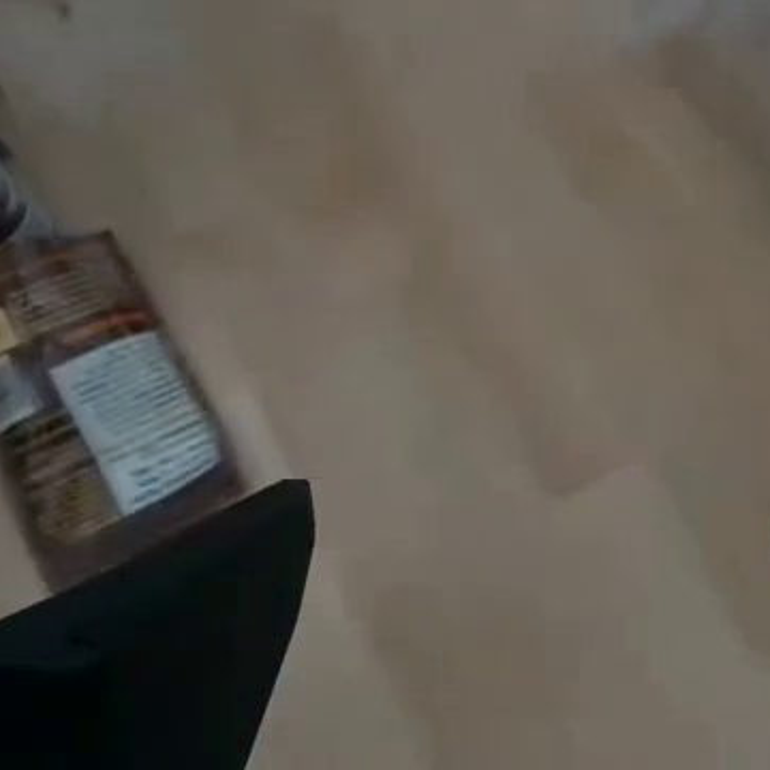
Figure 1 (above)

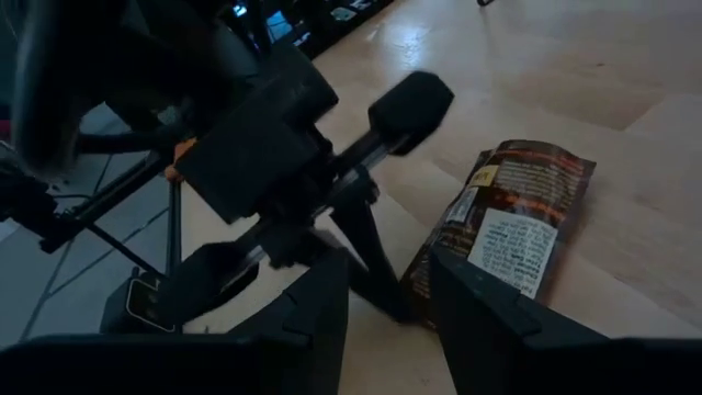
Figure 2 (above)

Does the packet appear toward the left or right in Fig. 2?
Right.
